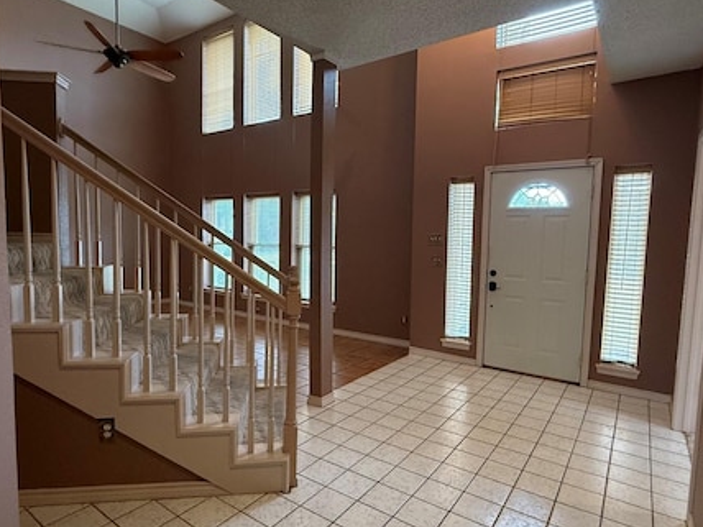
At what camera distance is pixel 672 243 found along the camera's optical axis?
3.47m

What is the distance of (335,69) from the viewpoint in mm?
3411

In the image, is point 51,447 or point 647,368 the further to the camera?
point 647,368

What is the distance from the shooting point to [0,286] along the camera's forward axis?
40.0 inches

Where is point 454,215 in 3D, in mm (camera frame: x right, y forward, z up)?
(1139, 4633, 524)

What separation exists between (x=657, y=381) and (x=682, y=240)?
4.00ft

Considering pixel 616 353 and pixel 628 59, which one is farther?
pixel 616 353

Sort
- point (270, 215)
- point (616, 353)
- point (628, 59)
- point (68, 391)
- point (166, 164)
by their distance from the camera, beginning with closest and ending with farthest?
point (68, 391)
point (628, 59)
point (616, 353)
point (270, 215)
point (166, 164)

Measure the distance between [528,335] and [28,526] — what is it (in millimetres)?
4026

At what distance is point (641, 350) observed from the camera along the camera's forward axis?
3642 millimetres

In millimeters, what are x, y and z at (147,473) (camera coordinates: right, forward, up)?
(-1074, 2157, -1105)

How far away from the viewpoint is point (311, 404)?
3.48 metres

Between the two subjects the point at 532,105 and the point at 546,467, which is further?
the point at 532,105

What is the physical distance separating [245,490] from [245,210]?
523 cm

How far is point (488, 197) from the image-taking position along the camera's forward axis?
4.32m

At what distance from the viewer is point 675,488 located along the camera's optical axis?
2394 millimetres

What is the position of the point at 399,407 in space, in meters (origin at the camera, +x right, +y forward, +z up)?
(0.40, 3.45, -1.21)

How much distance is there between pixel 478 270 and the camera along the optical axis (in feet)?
14.6

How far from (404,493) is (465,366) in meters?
2.42

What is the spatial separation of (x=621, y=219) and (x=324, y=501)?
134 inches

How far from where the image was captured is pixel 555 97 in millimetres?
3954

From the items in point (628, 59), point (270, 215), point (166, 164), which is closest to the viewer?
point (628, 59)

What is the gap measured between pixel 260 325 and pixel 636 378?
4652 mm
